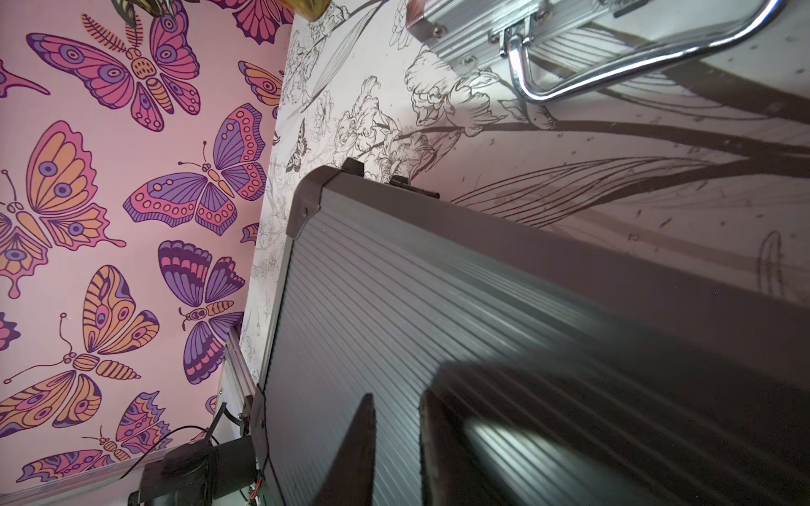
the grey case at [617, 376] side relative to gripper (left/right): Right.
Up/down (gripper camera) from the gripper axis to the grey case at [617, 376]: Up.
